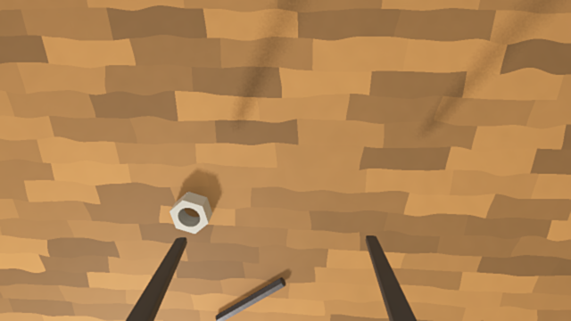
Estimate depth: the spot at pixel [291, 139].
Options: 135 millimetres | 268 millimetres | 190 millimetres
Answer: 190 millimetres
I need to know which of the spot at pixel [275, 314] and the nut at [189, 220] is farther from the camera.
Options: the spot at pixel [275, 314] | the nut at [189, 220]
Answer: the spot at pixel [275, 314]
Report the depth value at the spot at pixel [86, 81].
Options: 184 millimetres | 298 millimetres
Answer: 184 millimetres
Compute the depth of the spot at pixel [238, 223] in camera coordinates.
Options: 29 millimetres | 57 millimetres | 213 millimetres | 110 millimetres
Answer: 213 millimetres
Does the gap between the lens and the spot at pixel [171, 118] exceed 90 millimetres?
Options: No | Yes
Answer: Yes
